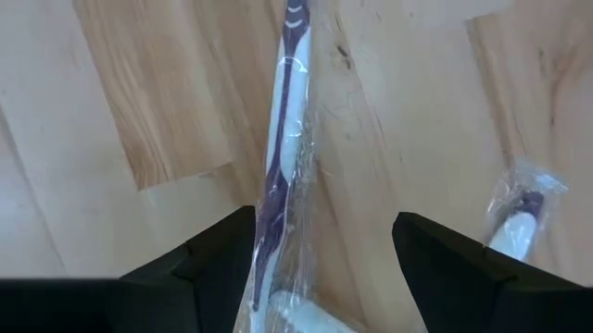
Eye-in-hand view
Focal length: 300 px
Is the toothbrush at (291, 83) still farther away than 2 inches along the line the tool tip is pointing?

No

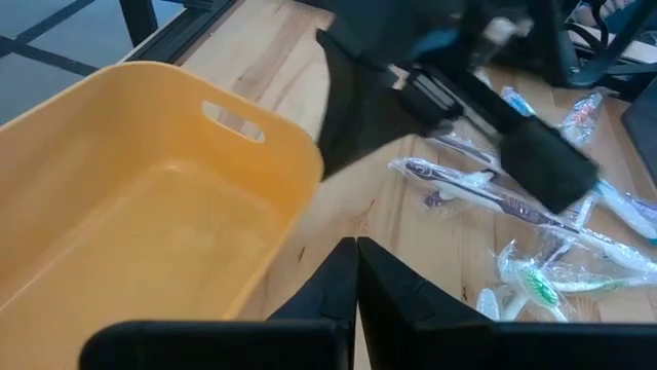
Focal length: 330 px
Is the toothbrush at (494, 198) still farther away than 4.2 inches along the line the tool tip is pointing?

Yes

